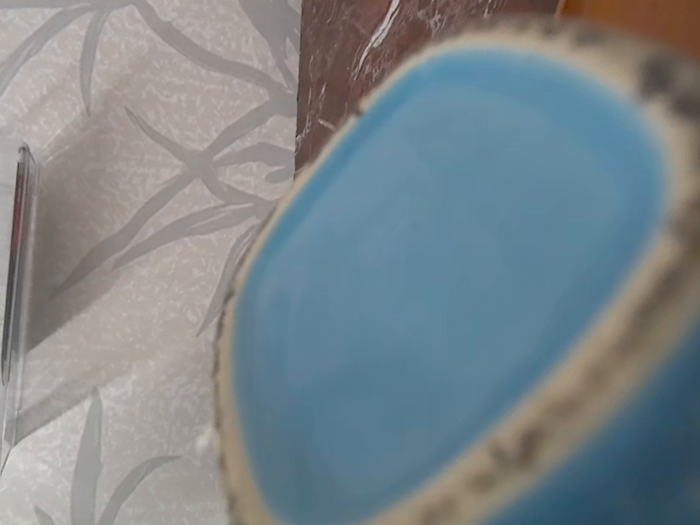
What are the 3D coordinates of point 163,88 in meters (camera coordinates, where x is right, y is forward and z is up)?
(-0.257, 0.637, 0.222)

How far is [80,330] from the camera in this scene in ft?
1.954

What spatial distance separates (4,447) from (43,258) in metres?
0.216

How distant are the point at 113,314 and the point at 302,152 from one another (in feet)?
1.052

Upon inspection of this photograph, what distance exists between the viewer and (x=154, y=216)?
63.5 centimetres

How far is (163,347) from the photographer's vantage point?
2.109 ft

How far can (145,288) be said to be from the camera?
631 millimetres

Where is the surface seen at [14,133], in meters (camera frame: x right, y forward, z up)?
(-0.422, 0.556, 0.153)

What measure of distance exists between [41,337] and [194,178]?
0.279m

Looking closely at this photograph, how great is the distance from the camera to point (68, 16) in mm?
582

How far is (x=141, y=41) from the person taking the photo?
0.622 metres

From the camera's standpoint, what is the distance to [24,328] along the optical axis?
0.560m

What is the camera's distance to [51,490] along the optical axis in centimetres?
58.2

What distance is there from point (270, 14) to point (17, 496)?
2.294 ft

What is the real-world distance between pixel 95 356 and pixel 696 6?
0.645 meters

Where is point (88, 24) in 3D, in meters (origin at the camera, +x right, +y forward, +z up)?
(-0.342, 0.592, 0.291)

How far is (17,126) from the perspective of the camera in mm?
557
